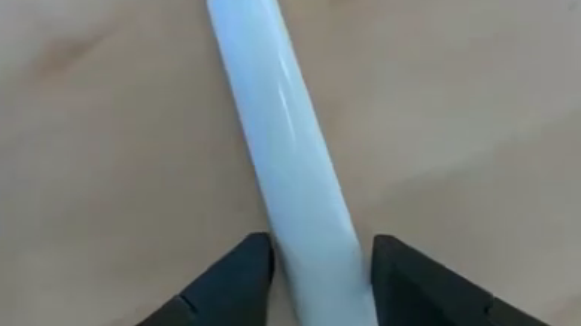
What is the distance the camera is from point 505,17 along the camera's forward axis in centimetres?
9.3

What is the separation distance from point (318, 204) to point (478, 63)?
1.63 inches

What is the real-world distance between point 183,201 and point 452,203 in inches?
2.06

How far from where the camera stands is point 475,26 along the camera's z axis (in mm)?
92

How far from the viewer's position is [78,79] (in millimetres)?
81

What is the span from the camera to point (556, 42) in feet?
0.316

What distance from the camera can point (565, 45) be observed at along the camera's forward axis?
97 millimetres

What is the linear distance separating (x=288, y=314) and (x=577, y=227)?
6.6 centimetres

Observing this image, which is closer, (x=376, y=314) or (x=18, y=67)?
(x=18, y=67)

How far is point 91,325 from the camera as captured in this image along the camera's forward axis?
0.089m

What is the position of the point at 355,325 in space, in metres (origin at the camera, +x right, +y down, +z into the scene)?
(0.013, 0.032, 0.095)

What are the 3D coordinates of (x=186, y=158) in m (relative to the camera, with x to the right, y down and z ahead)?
(-0.018, -0.001, 0.086)

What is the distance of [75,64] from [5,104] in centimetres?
1.4

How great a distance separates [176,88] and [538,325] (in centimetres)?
6.7

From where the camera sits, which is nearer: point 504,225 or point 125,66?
point 125,66

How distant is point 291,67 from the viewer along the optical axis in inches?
3.28

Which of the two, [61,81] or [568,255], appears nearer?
[61,81]

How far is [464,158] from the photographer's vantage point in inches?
3.77

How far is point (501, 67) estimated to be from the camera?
0.095 m

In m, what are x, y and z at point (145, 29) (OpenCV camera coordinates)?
(-0.024, -0.022, 0.081)

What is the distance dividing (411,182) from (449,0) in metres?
0.034
